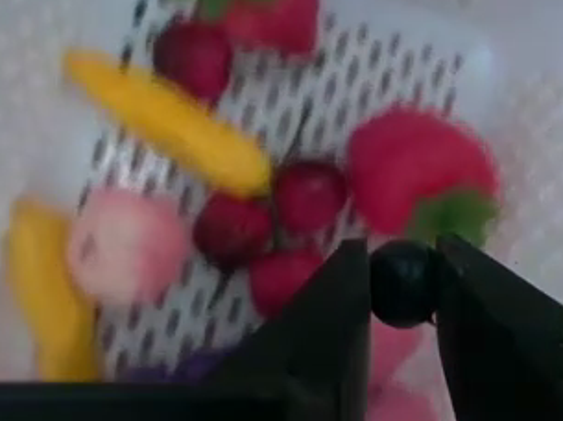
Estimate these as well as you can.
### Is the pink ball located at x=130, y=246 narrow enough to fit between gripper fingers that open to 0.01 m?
No.

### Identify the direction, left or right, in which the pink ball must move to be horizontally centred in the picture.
Right.

